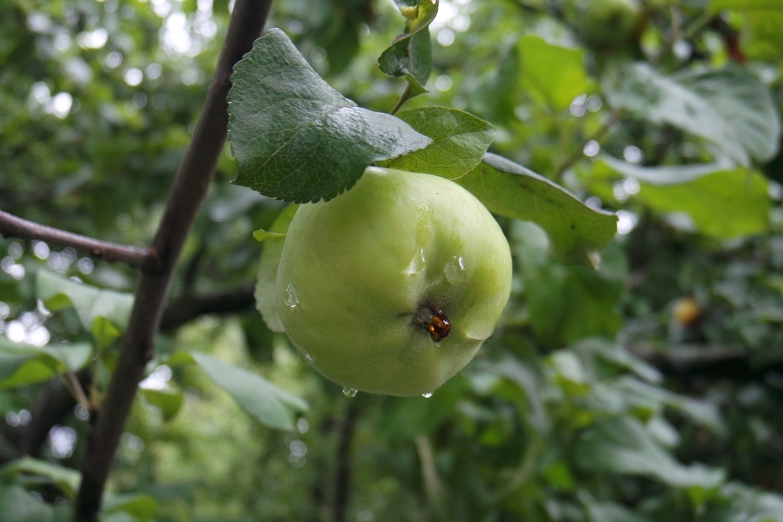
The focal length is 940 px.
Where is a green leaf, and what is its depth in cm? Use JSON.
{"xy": [304, 128], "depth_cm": 26.3}
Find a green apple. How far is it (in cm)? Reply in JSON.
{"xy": [392, 282], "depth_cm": 26.9}
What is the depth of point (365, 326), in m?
0.274
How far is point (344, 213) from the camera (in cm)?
27.2
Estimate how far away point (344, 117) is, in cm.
26.6
